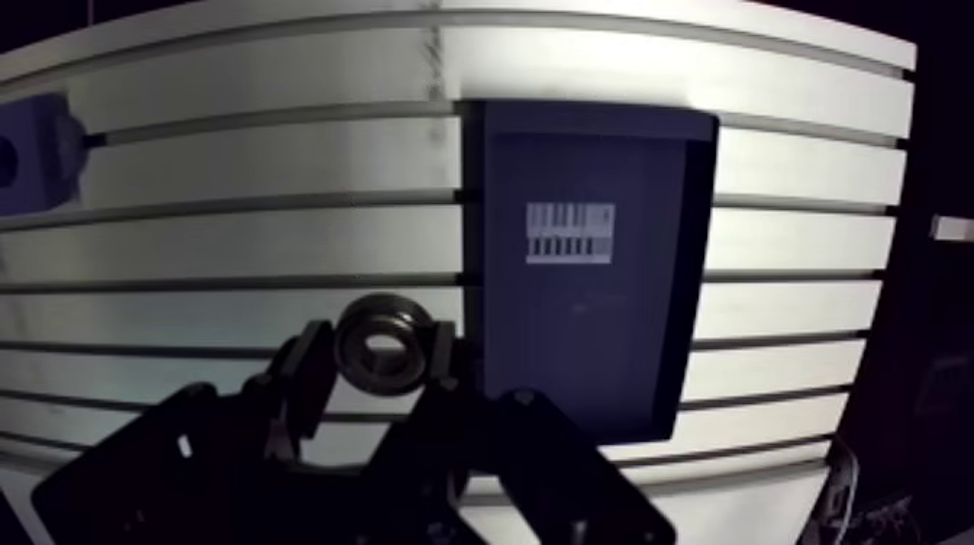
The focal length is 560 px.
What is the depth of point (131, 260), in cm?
31.3
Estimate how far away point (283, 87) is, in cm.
28.0
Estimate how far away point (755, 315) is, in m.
0.347
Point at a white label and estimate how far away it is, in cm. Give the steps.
Location: (570, 226)
Endpoints: (526, 234), (612, 234)
Span in the image = 612 - 526 = 86 px
Physical span ≈ 5.0 cm
Depth = focal length × physical span / span in the image = 560 × 5.0 / 86 = 32.6 cm
